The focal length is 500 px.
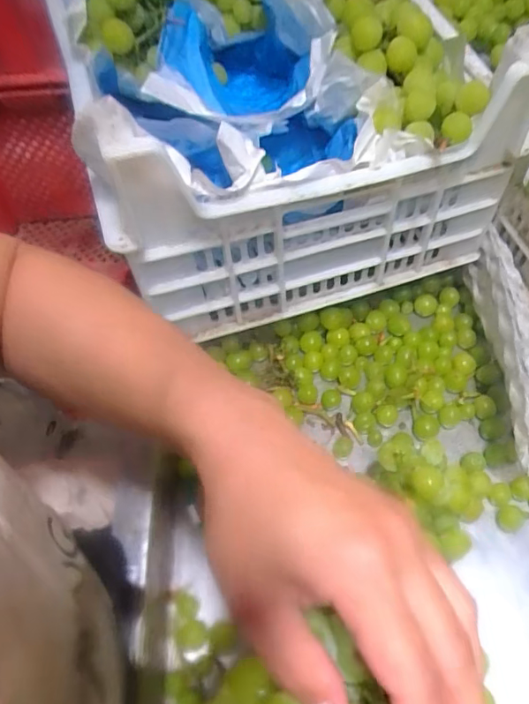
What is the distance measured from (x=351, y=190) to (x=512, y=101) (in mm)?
144

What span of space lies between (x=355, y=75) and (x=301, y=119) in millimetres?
84

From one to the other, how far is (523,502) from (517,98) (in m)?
0.38

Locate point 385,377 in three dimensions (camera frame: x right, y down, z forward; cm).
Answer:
(14.0, 2.9, 56.1)

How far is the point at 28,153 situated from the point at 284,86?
1.716ft

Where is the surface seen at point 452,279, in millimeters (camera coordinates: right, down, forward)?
(251, -96, 646)

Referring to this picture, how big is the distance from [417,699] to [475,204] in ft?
1.53

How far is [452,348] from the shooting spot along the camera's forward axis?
1.922 ft

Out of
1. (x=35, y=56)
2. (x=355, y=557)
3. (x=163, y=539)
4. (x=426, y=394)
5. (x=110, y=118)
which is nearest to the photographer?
(x=355, y=557)

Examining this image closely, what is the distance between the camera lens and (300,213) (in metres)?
0.44

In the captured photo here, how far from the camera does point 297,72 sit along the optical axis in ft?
2.21

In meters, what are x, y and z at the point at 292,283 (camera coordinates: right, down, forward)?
(0.031, -0.068, 0.509)

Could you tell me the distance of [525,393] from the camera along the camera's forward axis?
43.8cm

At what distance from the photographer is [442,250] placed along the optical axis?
551 millimetres

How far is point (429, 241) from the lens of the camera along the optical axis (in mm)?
524

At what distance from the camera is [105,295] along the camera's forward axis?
0.928 feet

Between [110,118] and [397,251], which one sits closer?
[110,118]

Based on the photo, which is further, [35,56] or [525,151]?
[35,56]

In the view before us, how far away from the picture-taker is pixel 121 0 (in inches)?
24.85

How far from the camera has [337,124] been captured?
0.53 metres

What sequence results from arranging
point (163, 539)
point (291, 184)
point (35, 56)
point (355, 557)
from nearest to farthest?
point (355, 557)
point (291, 184)
point (163, 539)
point (35, 56)

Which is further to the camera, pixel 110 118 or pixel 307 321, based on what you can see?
pixel 307 321

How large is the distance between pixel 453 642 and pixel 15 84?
1.01m
